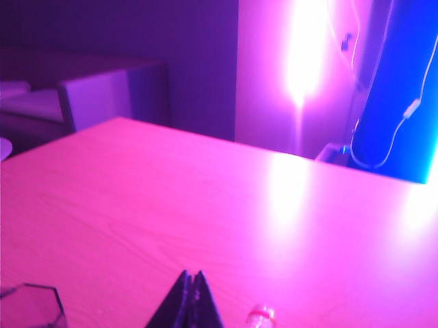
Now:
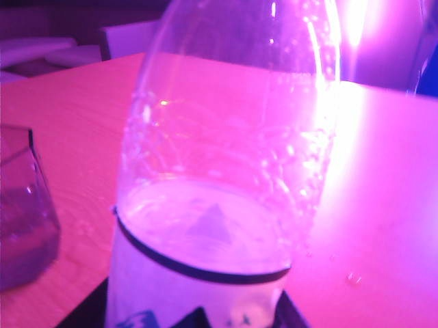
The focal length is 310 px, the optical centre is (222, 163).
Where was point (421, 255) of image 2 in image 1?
out of view
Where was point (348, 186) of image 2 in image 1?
[298, 277]
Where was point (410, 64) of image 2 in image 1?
[346, 119]
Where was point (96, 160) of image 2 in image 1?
[87, 267]
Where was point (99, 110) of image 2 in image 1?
[79, 202]
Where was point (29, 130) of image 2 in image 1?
[53, 288]
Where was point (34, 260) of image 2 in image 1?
out of view
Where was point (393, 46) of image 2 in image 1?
[331, 105]
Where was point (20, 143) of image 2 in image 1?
[48, 301]
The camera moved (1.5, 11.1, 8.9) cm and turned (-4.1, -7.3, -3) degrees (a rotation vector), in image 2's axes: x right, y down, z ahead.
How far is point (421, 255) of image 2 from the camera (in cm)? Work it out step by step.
In image 1: out of view, so can't triangulate
Depth by eye: about 25.7 cm
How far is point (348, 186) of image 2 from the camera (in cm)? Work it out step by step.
In image 1: (298, 277)
Lens distortion: small
Without the rotation = (298, 277) rotated by (4.1, 7.3, 3) degrees = (333, 261)
Shift in y = 261 - 186 = 75 px
Pixels from centre = 261 - 163 = 98 px
Depth = (focal length * move down - pixels from centre * move ahead) / shift = (310 * 11.1 - 98 * 8.9) / 75 = (3441 - 872.2) / 75 = 2568.8 / 75 = 34.3 cm
